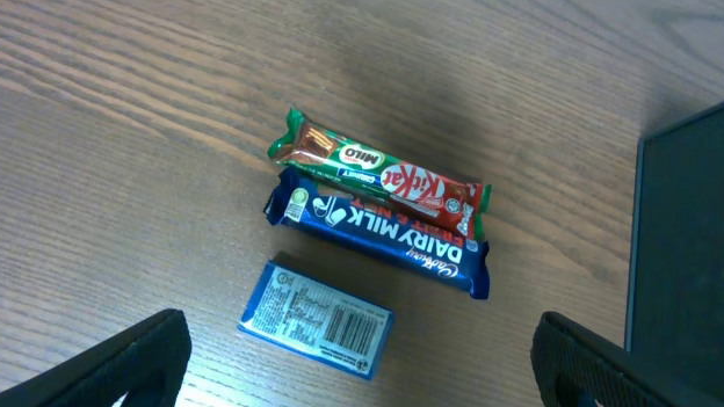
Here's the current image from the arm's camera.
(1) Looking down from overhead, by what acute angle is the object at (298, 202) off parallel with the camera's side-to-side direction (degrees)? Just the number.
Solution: 19
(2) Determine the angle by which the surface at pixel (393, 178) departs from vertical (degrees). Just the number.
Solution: 81
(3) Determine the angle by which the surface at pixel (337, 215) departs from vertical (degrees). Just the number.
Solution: 82
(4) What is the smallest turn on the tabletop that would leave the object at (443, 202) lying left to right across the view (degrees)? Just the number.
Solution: 19
